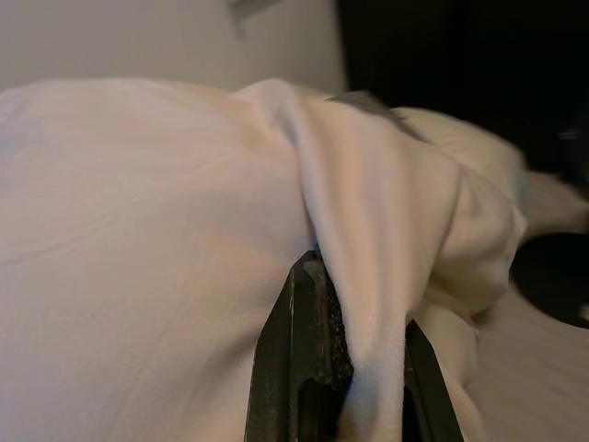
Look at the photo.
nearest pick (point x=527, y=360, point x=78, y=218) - point x=78, y=218
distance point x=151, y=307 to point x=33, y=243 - 4.2 cm
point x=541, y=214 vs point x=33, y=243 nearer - point x=33, y=243
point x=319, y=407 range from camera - 6.4 cm
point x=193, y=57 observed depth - 83.7 cm
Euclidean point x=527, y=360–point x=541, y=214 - 37.8 cm
